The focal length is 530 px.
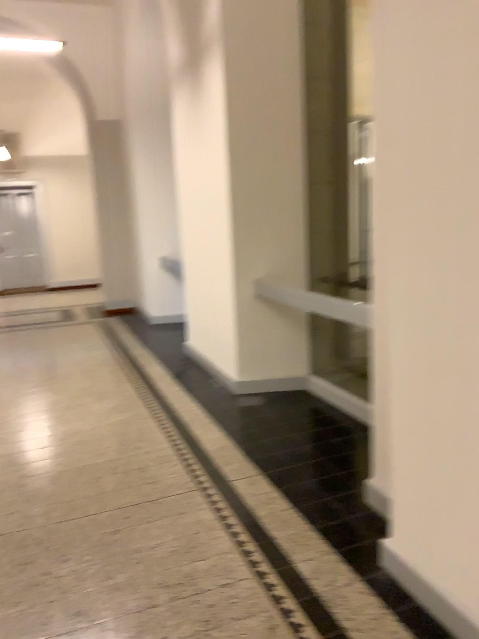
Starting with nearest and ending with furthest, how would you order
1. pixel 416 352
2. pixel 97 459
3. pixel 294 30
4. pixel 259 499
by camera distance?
pixel 416 352, pixel 259 499, pixel 97 459, pixel 294 30

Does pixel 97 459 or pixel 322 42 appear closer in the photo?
pixel 97 459

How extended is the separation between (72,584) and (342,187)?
336cm

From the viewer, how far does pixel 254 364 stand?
177 inches

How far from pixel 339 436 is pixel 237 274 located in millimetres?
1555

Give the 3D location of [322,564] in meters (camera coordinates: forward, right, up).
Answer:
(2.26, 0.34, -1.04)

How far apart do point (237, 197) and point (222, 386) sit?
161 centimetres

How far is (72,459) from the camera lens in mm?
3379

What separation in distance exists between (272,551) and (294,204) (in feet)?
8.94

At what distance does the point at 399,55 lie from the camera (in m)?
1.83

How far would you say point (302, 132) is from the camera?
4152 mm

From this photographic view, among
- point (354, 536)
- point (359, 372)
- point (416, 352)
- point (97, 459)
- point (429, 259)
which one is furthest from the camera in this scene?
point (359, 372)

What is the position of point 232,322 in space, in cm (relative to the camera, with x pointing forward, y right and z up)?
(442, -7, -4)

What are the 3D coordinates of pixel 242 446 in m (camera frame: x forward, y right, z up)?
(3.44, 0.01, -0.83)

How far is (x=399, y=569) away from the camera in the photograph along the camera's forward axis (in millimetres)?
2133

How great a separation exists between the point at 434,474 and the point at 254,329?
2.63m

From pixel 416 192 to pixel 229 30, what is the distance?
2870mm

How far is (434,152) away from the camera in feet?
5.63

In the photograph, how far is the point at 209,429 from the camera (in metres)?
3.74

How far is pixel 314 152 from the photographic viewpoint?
4.21 metres

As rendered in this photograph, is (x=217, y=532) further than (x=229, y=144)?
No

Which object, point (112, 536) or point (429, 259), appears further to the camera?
point (112, 536)

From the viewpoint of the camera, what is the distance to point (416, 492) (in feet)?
6.59
